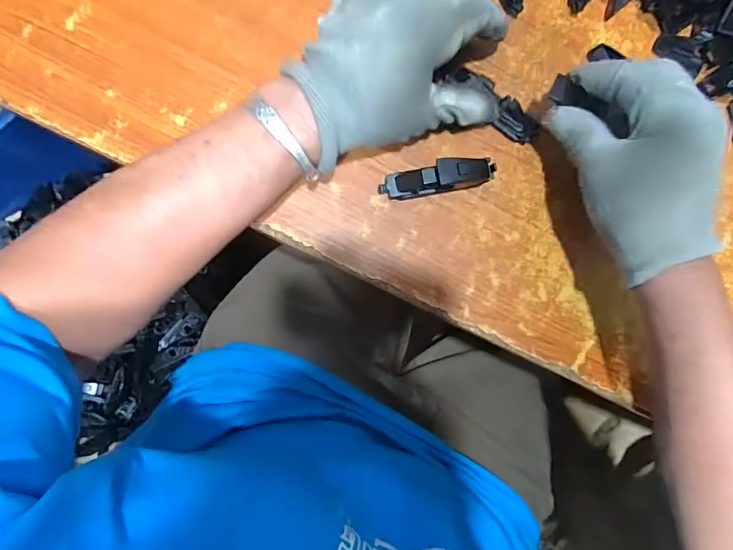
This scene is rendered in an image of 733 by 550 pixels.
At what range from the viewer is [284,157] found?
266 mm

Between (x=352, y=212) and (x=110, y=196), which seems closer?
(x=110, y=196)

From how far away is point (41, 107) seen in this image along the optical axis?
0.985ft

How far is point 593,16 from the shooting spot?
13.30 inches

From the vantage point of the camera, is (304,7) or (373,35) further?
(304,7)

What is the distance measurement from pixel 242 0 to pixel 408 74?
142 millimetres

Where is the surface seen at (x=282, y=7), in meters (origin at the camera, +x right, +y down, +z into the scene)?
(-0.058, -0.186, 0.316)

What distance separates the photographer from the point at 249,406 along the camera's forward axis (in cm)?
37.3

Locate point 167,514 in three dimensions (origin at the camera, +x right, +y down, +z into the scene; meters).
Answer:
(-0.090, 0.108, 0.208)

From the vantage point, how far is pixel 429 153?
32.4 cm

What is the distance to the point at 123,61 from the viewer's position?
0.306 metres

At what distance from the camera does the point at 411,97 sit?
0.270m

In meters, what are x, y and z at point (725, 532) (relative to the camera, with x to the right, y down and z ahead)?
(0.197, 0.141, 0.241)

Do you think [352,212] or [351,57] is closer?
[351,57]

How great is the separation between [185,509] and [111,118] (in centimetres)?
24.5

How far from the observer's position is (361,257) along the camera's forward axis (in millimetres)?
317

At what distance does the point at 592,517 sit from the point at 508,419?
0.145m

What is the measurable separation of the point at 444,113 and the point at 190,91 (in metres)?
0.171

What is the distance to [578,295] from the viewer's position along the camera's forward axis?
329 millimetres

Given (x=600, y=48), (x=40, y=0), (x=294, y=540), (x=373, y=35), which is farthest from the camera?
(x=600, y=48)

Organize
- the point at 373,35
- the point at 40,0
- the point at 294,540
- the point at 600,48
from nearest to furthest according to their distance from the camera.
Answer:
the point at 294,540 → the point at 373,35 → the point at 40,0 → the point at 600,48

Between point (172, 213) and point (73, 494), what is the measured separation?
0.140m

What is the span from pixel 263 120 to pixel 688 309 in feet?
0.850
